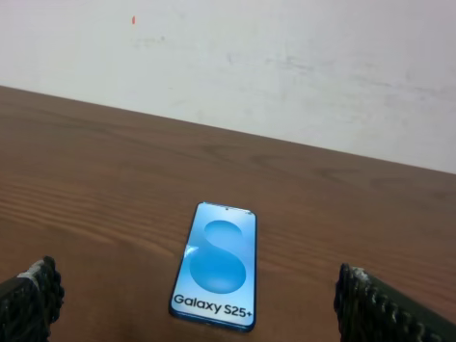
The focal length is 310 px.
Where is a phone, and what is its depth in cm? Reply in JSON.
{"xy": [214, 289], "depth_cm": 28.7}
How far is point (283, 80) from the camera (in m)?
0.562
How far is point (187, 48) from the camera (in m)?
0.555
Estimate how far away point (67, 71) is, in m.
0.604
